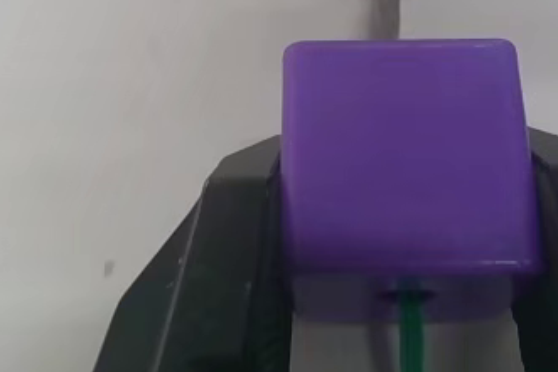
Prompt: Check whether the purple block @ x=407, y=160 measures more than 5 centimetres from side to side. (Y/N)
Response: N

